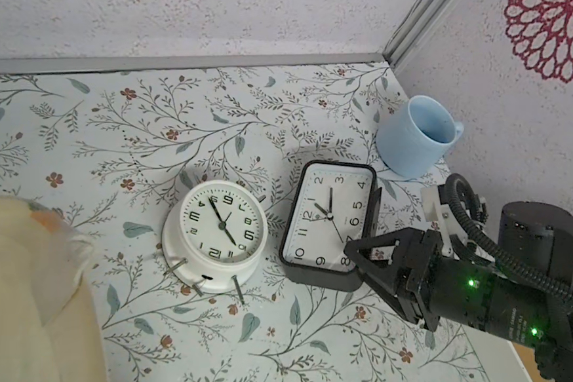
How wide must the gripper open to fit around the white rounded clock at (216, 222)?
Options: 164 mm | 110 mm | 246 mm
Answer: 110 mm
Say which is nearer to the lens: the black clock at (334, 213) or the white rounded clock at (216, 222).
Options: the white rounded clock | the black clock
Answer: the white rounded clock
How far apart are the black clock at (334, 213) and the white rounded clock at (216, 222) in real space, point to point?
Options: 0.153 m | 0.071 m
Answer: 0.153 m
